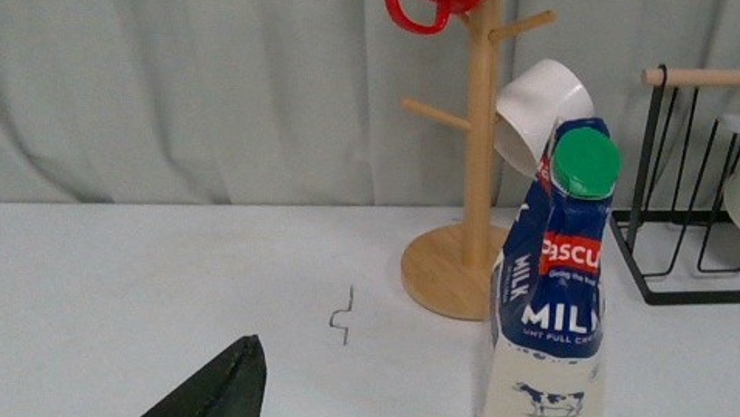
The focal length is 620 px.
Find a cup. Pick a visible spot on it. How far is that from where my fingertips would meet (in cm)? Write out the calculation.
Where the fingertips would meet: pixel (504, 342), depth: about 10.2 cm
Cup: pixel (545, 95), depth: about 46.7 cm
Ahead = object depth - fingertip depth = 46.7 - 10.2 = 36.5 cm
Right of the fingertips: about 6.3 cm
Down from the fingertips: about -11.0 cm
Straight-line distance = sqrt(ahead^2 + right^2 + down^2) = sqrt(36.5^2 + 6.3^2 + (-11.0)^2) = 38.6 cm
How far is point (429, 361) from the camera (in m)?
0.46
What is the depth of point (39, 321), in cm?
48.7
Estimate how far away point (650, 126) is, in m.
0.50
